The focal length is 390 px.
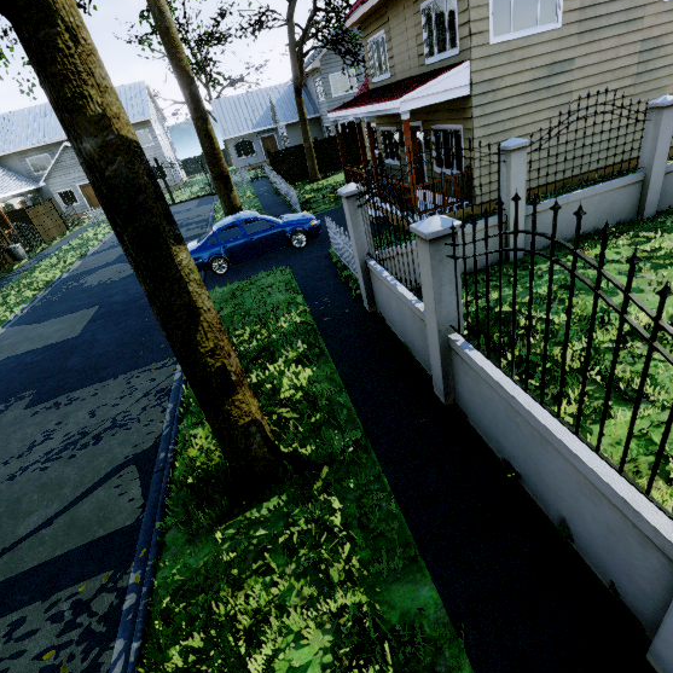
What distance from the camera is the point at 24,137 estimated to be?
3597 centimetres

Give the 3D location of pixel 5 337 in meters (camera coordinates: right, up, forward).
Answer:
(-10.52, -0.06, 12.56)

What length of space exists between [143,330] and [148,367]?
234 centimetres

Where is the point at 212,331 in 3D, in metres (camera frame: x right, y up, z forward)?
(-1.26, 0.04, 3.96)

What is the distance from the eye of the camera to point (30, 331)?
12.5 m

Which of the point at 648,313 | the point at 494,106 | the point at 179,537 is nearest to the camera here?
the point at 648,313

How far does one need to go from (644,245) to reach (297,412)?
7608mm

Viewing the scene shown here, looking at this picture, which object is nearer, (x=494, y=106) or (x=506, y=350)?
(x=506, y=350)

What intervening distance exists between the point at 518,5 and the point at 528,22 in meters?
0.46

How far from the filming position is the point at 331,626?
3.34 metres

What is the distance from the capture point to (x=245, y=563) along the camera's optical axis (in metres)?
4.07

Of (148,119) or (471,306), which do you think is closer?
(471,306)

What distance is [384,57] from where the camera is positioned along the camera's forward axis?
1449 centimetres

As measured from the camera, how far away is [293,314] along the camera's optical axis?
875 cm

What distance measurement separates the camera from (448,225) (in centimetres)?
410

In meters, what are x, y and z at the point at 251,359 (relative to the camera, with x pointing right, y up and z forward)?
(-1.65, -0.46, 7.61)

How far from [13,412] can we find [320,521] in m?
7.63

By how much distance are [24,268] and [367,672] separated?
1021 inches

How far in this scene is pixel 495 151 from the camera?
10.9 m

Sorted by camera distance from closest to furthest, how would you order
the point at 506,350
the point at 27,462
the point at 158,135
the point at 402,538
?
the point at 402,538, the point at 506,350, the point at 27,462, the point at 158,135

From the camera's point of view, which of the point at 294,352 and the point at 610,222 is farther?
the point at 610,222

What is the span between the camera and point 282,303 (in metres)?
9.50

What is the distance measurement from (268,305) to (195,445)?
4.63 metres
